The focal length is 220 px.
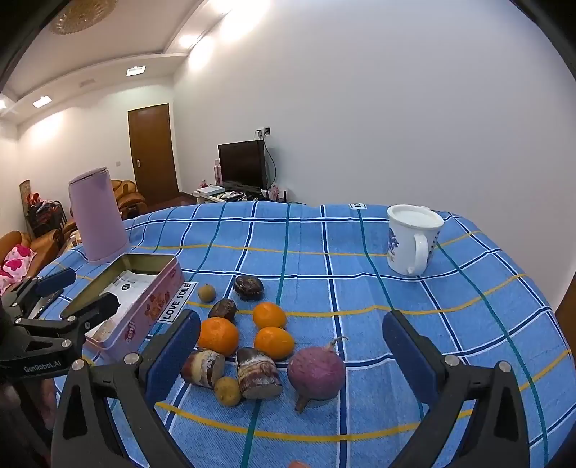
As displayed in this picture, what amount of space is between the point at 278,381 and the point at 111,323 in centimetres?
27.4

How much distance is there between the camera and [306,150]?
1542 millimetres

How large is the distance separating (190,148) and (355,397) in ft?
12.442

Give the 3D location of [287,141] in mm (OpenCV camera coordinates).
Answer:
(-25, -857, 1643)

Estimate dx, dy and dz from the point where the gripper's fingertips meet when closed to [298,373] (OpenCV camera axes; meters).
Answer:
(0.005, 0.065, 0.029)

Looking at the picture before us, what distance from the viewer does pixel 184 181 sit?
3743 millimetres

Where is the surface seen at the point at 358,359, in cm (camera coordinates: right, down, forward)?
(7.1, 11.5, 20.1)

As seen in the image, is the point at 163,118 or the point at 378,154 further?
the point at 163,118

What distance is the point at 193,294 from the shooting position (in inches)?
12.18

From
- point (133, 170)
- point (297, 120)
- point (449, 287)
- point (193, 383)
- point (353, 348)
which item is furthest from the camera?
point (133, 170)

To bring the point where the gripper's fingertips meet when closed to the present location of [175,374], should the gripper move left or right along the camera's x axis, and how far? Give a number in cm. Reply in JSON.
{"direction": "left", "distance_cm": 4.9}

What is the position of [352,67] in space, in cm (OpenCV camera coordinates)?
(38.8, -113.1, 99.8)

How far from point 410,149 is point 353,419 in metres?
1.257

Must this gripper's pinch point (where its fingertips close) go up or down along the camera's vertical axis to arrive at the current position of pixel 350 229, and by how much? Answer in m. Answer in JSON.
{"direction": "up", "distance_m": 0.072}

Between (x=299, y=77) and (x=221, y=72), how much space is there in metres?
1.322

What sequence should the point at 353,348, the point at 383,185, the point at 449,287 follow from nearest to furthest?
the point at 353,348, the point at 449,287, the point at 383,185

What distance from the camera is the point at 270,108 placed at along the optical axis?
161.7cm

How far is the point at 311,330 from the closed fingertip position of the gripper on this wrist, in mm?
133

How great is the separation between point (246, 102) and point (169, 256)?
2069 mm

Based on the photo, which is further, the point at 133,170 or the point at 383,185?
the point at 133,170

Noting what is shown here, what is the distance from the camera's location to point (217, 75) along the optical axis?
6.443 ft

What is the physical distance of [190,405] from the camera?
6.11 inches

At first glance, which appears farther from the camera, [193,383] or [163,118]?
[163,118]

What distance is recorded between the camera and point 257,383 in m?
0.156

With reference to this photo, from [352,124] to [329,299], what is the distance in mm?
1283

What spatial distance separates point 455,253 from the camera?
12.72 inches

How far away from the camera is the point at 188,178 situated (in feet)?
11.618
